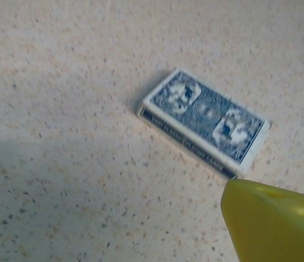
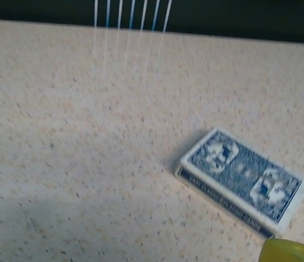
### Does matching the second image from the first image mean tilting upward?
Yes.

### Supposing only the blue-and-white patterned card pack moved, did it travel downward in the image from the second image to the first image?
No.

